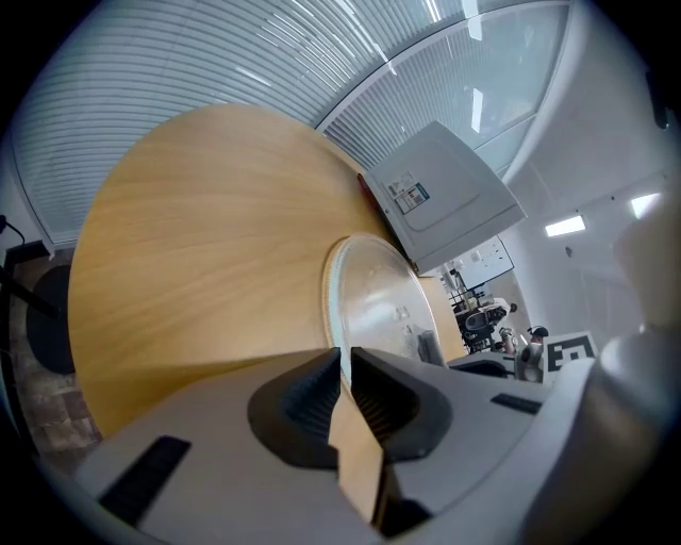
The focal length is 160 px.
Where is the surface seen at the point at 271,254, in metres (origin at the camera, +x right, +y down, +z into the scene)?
(-0.052, -0.013, 0.113)

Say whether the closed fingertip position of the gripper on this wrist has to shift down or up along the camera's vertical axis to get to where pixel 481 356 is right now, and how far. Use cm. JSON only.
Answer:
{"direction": "down", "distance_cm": 6.8}

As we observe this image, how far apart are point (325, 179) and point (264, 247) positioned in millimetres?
202

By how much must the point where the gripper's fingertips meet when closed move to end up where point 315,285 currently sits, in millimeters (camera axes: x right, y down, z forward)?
(-30, -42, 21)

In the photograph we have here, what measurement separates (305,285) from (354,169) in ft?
1.636

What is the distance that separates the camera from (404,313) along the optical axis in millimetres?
207

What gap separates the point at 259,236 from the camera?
111 mm

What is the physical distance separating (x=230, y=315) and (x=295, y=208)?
0.124 metres

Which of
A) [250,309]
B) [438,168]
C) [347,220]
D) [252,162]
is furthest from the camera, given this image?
[438,168]

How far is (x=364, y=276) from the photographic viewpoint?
17.9cm

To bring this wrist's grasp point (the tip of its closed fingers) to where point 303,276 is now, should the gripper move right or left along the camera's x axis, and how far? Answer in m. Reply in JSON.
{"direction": "left", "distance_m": 0.039}

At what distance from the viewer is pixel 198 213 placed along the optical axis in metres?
0.081

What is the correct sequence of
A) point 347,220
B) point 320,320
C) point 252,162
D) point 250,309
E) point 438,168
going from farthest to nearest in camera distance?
point 438,168, point 347,220, point 252,162, point 320,320, point 250,309

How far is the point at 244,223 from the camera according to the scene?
0.348 ft

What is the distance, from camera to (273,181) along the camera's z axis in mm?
152

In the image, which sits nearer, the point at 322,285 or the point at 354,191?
the point at 322,285

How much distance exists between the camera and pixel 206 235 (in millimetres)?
81

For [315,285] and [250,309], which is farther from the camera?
[315,285]

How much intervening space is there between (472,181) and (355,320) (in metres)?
0.332

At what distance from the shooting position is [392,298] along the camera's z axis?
20.1 centimetres

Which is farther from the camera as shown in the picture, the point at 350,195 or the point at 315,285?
the point at 350,195

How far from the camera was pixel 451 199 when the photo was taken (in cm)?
26.0

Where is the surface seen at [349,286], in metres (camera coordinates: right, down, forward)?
(0.008, 0.014, 0.157)

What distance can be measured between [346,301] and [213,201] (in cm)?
13.6

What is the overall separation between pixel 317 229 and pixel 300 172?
0.105 meters

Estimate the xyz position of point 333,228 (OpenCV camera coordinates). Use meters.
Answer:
(-0.010, -0.054, 0.194)

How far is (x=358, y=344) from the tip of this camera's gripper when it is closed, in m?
0.027
